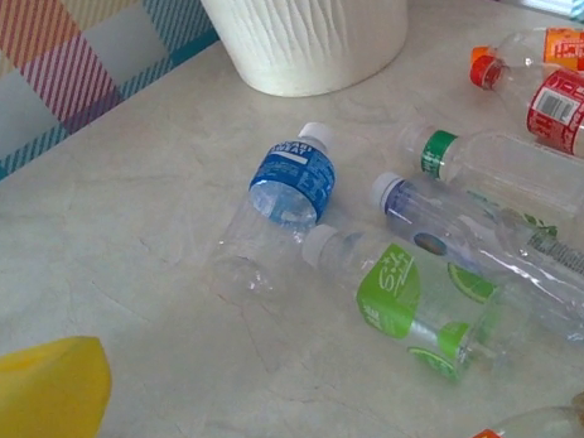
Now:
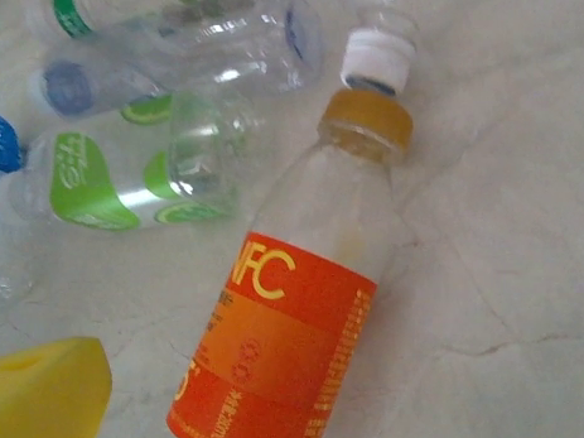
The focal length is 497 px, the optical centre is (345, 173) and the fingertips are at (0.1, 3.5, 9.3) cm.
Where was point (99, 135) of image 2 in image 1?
[424, 271]
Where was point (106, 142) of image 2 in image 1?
[429, 281]
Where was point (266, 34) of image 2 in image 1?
[580, 298]
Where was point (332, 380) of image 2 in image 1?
out of view
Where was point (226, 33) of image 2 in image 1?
[554, 276]
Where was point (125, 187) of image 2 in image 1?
[422, 321]
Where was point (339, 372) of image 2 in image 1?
out of view
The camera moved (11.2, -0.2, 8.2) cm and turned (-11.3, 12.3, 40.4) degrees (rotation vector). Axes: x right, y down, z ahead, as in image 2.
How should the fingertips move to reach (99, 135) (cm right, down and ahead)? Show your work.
Match in image 1: (424, 271)
Lens distortion: small
Without the rotation = (424, 271) rotated by (11.3, -12.3, -40.4) degrees = (335, 142)
Disparity in x = 335 - 99 = 236 px
Pixels from centre = 335 - 345 = -10 px
Depth = (focal length · move right - pixels from centre · move ahead) / disparity = (497 · 11.2 - (-10) · 8.2) / 236 = (5566.4 - (-82)) / 236 = 5648.4 / 236 = 23.9 cm
Right of the camera ≈ -12.0 cm
Down from the camera ≈ -1.8 cm
Offset = (right, down, depth) - fingertips = (-12.0, -1.8, 23.9) - (0.1, 3.5, 9.3) = (-12.1, -5.3, 14.6) cm
Between the fingers? no
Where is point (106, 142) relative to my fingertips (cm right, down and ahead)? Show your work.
Match in image 1: (429, 281)
Lens distortion: small
Without the rotation = (429, 281) rotated by (11.3, -12.3, -40.4) degrees = (345, 146)
Disparity in x = 345 - 106 = 239 px
Pixels from centre = 345 - 345 = 0 px
Depth = (focal length · move right - pixels from centre · move ahead) / disparity = (497 · 11.2 - 0 · 8.2) / 239 = (5566.4 - 0) / 239 = 5566.4 / 239 = 23.3 cm
Right of the camera = (x - centre x) · depth / focal length = (106 - 345) · 23.3 / 497 = -11.2 cm
Down from the camera = (y - centre y) · depth / focal length = (142 - 173) · 23.3 / 497 = -1.5 cm
Offset = (right, down, depth) - fingertips = (-11.2, -1.5, 23.3) - (0.1, 3.5, 9.3) = (-11.3, -5.0, 14.0) cm
Between the fingers? no
